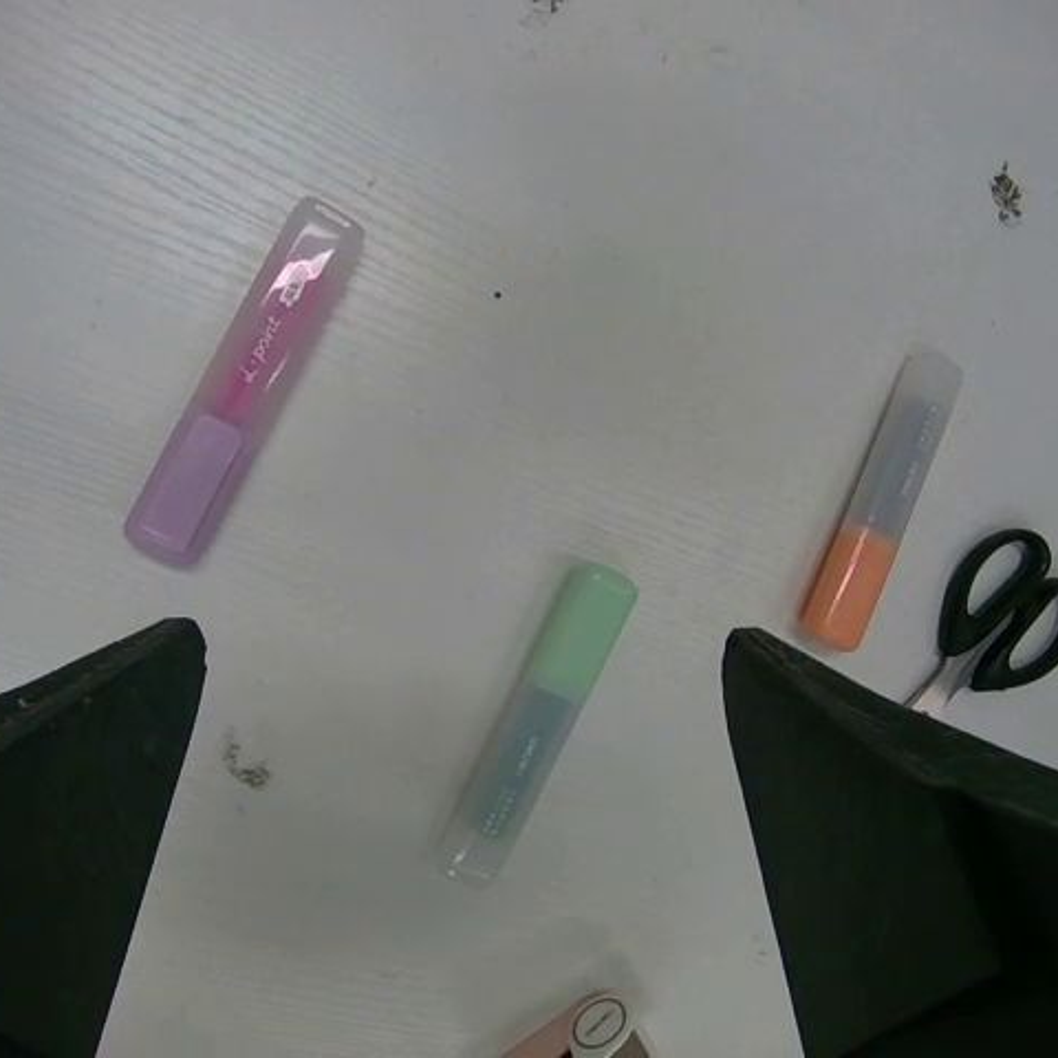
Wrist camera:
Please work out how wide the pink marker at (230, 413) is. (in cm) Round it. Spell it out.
two centimetres
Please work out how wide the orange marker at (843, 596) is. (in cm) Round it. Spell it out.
two centimetres
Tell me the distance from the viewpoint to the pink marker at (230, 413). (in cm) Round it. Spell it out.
twenty-five centimetres
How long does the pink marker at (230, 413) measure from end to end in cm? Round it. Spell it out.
twelve centimetres
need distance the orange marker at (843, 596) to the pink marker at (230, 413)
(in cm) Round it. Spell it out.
twenty-two centimetres
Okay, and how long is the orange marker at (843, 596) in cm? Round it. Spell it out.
twelve centimetres
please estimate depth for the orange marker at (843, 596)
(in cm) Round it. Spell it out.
thirty-one centimetres
